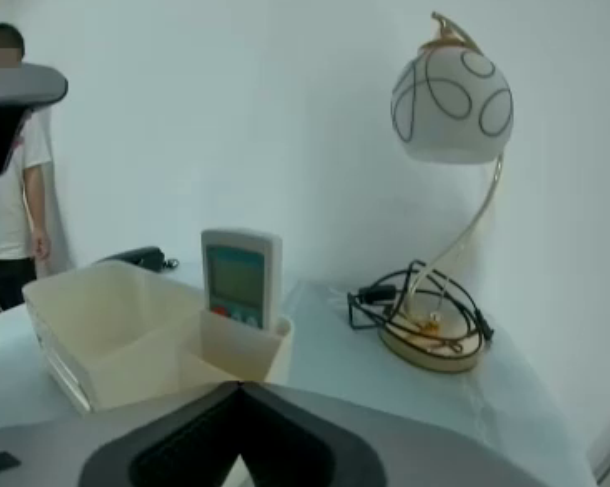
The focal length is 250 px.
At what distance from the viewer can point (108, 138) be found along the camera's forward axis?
1.959 ft

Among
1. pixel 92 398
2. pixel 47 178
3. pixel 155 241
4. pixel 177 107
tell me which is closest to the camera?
pixel 92 398

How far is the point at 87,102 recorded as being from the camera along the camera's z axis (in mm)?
588

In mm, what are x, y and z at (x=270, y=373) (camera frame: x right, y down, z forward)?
(-18, 76, 136)

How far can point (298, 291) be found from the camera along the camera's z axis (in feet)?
1.560

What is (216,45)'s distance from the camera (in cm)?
46.9

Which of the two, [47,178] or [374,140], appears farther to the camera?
[47,178]

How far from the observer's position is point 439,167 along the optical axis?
0.438 meters

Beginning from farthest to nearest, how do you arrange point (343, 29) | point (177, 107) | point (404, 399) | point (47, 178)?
point (47, 178), point (177, 107), point (343, 29), point (404, 399)

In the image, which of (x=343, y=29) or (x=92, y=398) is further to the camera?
(x=343, y=29)

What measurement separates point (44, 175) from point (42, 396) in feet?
3.479

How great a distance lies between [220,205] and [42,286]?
0.418 m

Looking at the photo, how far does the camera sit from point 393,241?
486mm

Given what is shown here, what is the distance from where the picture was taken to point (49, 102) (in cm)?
12.3

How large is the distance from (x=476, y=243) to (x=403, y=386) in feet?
1.059

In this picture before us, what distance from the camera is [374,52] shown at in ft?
1.360

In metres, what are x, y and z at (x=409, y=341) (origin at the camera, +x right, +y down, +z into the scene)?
(0.134, 0.119, 0.302)

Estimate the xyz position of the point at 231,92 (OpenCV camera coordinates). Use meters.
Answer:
(-0.147, -0.337, 0.491)

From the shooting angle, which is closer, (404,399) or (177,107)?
(404,399)

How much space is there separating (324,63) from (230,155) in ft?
0.892

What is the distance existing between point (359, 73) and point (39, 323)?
0.586m

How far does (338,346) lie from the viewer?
31.9 cm

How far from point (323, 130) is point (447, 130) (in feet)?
0.976
